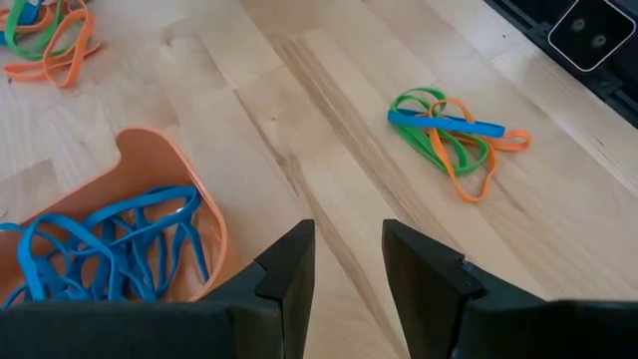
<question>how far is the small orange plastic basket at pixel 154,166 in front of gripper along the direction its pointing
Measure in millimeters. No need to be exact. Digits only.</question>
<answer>88</answer>
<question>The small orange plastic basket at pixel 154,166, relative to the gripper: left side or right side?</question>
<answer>left</answer>
